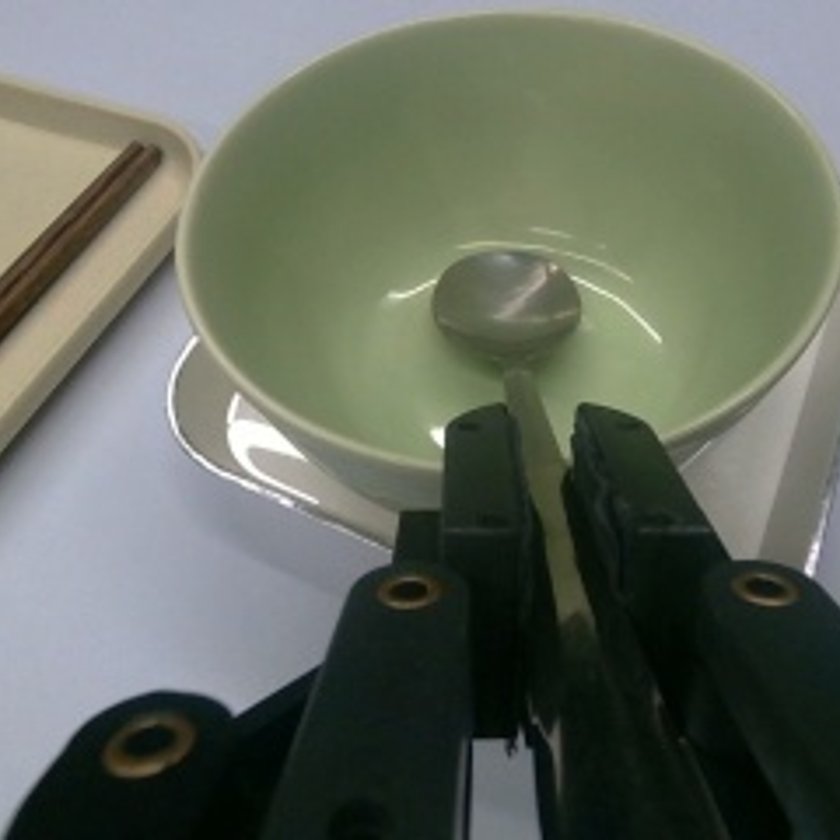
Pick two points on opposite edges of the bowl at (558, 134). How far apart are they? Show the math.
Real span ≈ 11.7 cm
Opposite edges: (190, 314), (833, 175)
Apparent span = √((833 − 190)² + (314 − 175)²) = 658 px
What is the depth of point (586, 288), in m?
0.198
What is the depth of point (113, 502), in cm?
18.2
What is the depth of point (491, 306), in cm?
18.0
